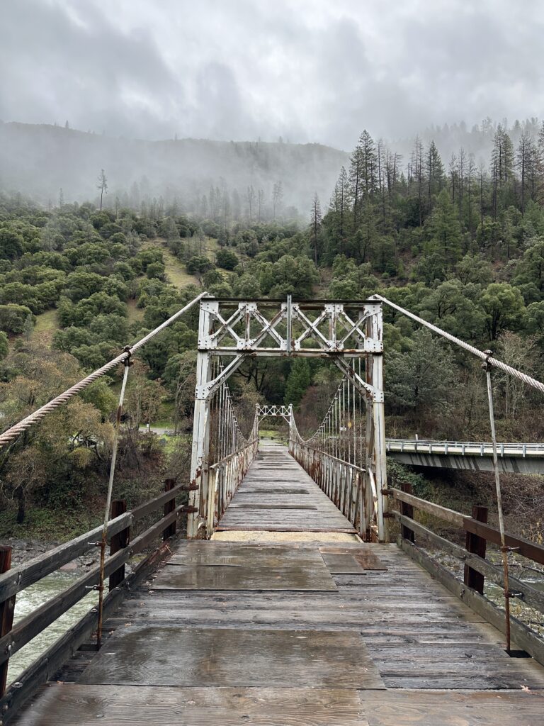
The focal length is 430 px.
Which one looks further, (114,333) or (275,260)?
(275,260)

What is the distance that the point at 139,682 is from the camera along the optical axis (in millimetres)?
2021

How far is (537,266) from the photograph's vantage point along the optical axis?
39031 mm

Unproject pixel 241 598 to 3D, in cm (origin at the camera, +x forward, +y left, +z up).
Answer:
(328, 23, -178)

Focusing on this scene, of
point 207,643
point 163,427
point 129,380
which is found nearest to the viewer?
point 207,643

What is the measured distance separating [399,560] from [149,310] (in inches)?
2121

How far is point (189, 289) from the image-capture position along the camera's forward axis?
63.2m

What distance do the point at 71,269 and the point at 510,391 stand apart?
68140mm

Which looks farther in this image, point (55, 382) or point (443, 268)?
point (443, 268)

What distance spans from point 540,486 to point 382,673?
21.8 meters

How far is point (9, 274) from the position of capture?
65.5 metres

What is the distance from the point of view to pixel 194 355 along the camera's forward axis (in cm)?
3384

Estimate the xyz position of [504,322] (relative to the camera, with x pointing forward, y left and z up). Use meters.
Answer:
(36.19, -19.49, 3.41)

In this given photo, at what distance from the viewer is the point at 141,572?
142 inches

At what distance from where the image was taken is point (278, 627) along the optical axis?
108 inches

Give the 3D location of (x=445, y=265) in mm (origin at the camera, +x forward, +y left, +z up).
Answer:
(49156, -19788, 11083)

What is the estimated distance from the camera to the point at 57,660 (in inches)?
83.7

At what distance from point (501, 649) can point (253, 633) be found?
1.42 metres

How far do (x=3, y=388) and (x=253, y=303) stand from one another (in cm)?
1873

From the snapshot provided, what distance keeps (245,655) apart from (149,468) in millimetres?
21886

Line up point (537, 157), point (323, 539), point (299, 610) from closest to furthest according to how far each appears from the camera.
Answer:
point (299, 610)
point (323, 539)
point (537, 157)

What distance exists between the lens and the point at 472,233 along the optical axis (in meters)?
56.0

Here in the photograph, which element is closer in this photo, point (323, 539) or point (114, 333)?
point (323, 539)
